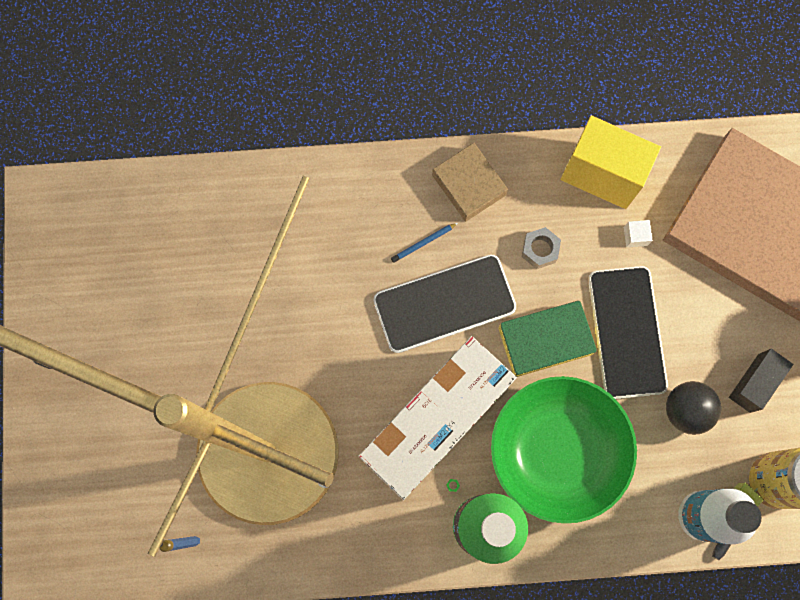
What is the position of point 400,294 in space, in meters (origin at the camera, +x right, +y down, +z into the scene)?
(0.001, -0.006, 1.133)

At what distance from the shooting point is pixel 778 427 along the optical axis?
1113mm

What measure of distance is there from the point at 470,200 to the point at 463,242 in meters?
0.049

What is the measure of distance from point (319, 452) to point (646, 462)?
0.352m

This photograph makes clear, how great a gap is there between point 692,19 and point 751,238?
1197 millimetres

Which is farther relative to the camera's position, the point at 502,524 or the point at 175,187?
the point at 175,187

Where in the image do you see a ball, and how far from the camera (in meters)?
(693, 407), 1.061 meters

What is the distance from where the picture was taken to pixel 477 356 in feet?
3.393

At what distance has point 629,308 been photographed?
1131 mm

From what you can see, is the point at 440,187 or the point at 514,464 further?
the point at 440,187

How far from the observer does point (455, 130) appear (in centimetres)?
212.3

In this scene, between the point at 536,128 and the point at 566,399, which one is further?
the point at 536,128

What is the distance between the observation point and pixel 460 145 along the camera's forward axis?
1176mm

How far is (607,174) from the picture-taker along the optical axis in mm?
1092

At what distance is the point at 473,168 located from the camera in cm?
114.6

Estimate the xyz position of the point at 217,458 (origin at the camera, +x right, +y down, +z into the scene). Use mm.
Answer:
(-194, 169, 1091)

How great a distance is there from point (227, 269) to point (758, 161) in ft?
1.982

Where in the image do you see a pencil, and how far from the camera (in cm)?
(179,543), 79.4 cm

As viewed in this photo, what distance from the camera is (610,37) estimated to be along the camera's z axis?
7.104 ft
